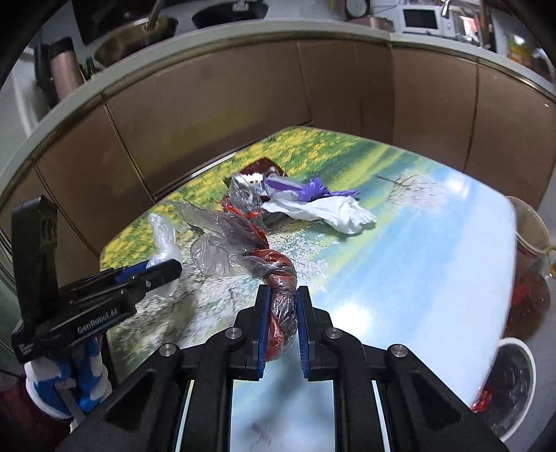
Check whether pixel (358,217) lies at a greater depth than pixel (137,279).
yes

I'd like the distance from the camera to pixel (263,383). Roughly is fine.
approximately 151 mm

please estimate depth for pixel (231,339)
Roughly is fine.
approximately 72 mm

